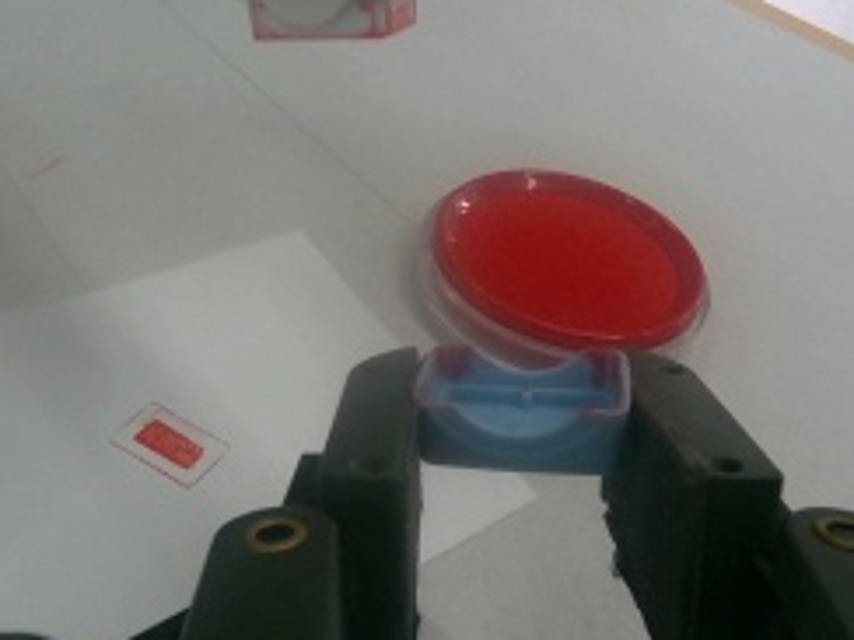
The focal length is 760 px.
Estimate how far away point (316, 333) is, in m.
0.19
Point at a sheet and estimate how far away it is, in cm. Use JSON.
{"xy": [57, 459], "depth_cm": 15.2}
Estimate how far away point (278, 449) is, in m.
0.16
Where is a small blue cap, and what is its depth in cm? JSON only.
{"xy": [523, 410], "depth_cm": 8.1}
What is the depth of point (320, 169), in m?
0.24
